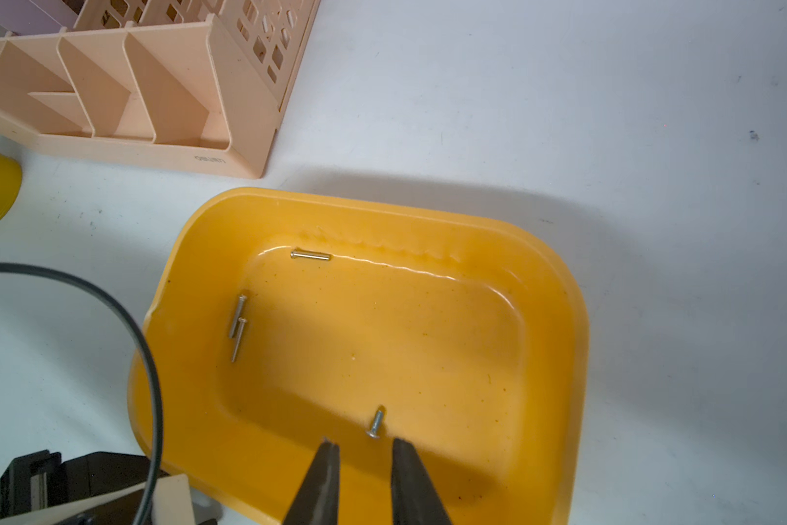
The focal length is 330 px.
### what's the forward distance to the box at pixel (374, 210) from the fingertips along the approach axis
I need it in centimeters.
11.9

